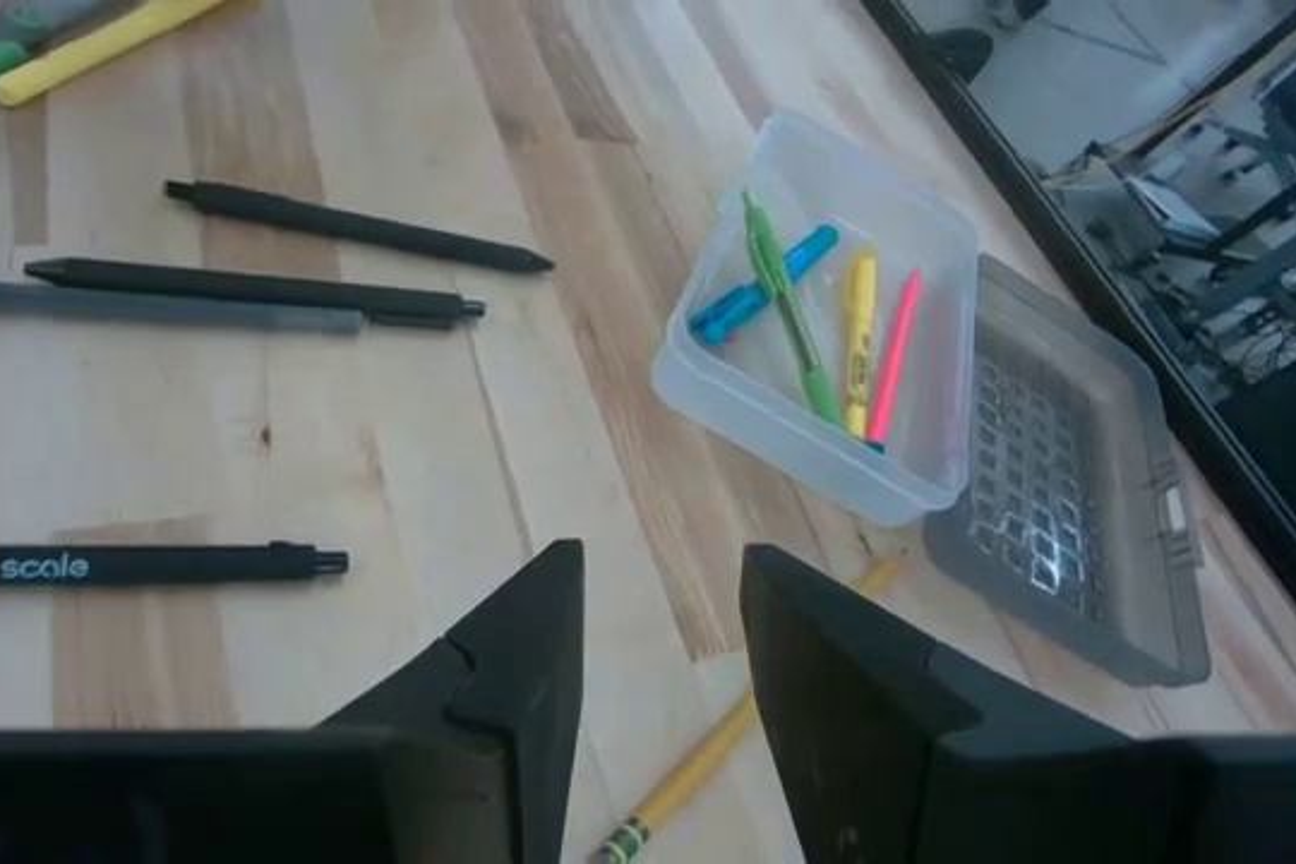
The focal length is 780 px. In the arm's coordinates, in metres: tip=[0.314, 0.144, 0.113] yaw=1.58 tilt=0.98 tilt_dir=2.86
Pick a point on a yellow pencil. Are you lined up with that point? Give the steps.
Yellow pencil: at (690, 778)
Spot straight below the gripper: (436, 743)
Offset right in the image ≈ 0.078 m
Offset up in the image ≈ -0.004 m
Image right, in the arm's axes = (cos(yaw), sin(yaw)) = (cos(1.58), sin(1.58)) = (-0.009, 1.000)
Image up, in the arm's axes = (-sin(yaw), cos(yaw)) = (-1.000, -0.009)
Move = offset right × image right + offset up × image up = 0.078 × (-0.009, 1.000) + (-0.004) × (-1.000, -0.009) = (0.003, 0.078) m
New position = tip + move = (0.314, 0.144) + (0.003, 0.078) = (0.317, 0.222) m
Length of the move = √(0.003² + 0.078²) = 0.078 m
Lined up (within 0.02 m)? 0.078 ≥ 0.02, so no
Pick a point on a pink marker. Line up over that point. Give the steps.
Pink marker: at (891, 368)
Spot straight below the gripper: (436, 743)
Offset right in the image ≈ 0.201 m
Offset up in the image ≈ 0.187 m
Image right, in the arm's axes = (cos(yaw), sin(yaw)) = (cos(1.58), sin(1.58)) = (-0.009, 1.000)
Image up, in the arm's axes = (-sin(yaw), cos(yaw)) = (-1.000, -0.009)
Move = offset right × image right + offset up × image up = 0.201 × (-0.009, 1.000) + 0.187 × (-1.000, -0.009) = (-0.189, 0.199) m
New position = tip + move = (0.314, 0.144) + (-0.189, 0.199) = (0.125, 0.343) m
Length of the move = √((-0.189)² + 0.199²) = 0.274 m
Lined up already (within 0.02 m)? 0.274 ≥ 0.02, so no
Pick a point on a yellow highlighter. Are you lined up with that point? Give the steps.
Yellow highlighter: at (27, 87)
Spot straight below the gripper: (436, 743)
Offset right in the image ≈ -0.167 m
Offset up in the image ≈ 0.201 m
Image right, in the arm's axes = (cos(yaw), sin(yaw)) = (cos(1.58), sin(1.58)) = (-0.009, 1.000)
Image up, in the arm's axes = (-sin(yaw), cos(yaw)) = (-1.000, -0.009)
Move = offset right × image right + offset up × image up = -0.167 × (-0.009, 1.000) + 0.201 × (-1.000, -0.009) = (-0.199, -0.169) m
New position = tip + move = (0.314, 0.144) + (-0.199, -0.169) = (0.115, -0.025) m
Length of the move = √((-0.199)² + (-0.169)²) = 0.261 m
Lined up (within 0.02 m)? 0.261 ≥ 0.02, so no
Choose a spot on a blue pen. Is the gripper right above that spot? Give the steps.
Blue pen: at (738, 308)
Spot straight below the gripper: (436, 743)
Offset right in the image ≈ 0.112 m
Offset up in the image ≈ 0.191 m
Image right, in the arm's axes = (cos(yaw), sin(yaw)) = (cos(1.58), sin(1.58)) = (-0.009, 1.000)
Image up, in the arm's axes = (-sin(yaw), cos(yaw)) = (-1.000, -0.009)
Move = offset right × image right + offset up × image up = 0.112 × (-0.009, 1.000) + 0.191 × (-1.000, -0.009) = (-0.192, 0.110) m
New position = tip + move = (0.314, 0.144) + (-0.192, 0.110) = (0.122, 0.254) m
Length of the move = √((-0.192)² + 0.110²) = 0.221 m
Lined up (within 0.02 m)? 0.221 ≥ 0.02, so no
